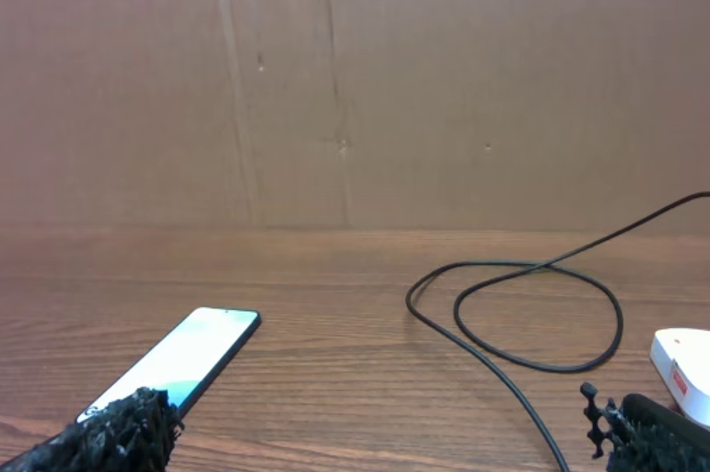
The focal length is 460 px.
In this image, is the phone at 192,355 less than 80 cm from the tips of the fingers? Yes.
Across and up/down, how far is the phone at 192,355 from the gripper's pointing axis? 18.0 cm left and 17.5 cm down.
